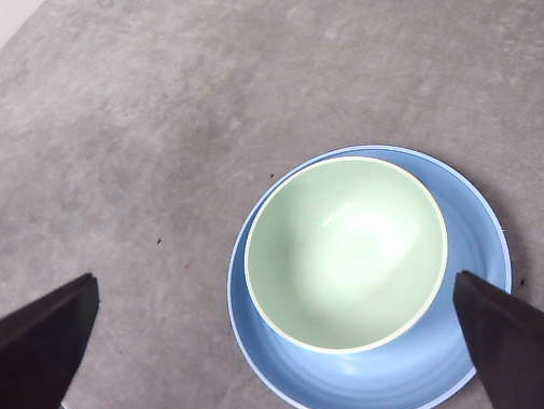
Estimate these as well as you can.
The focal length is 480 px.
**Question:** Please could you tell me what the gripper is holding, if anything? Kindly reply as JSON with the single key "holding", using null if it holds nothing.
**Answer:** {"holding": null}

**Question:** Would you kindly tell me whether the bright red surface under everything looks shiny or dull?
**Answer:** The surface is actually grey, and looks dull.

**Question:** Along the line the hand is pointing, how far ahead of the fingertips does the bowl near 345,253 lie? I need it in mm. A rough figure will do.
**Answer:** 221 millimeters

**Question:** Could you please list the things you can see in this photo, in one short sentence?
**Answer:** I can see a pale green bowl on a blue plate, a grey surface, and two dark gripper jaws.

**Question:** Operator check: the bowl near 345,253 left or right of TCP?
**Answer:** Right

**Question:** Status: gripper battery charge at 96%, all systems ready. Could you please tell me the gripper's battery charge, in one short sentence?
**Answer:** The gripper's battery charge is 96%.

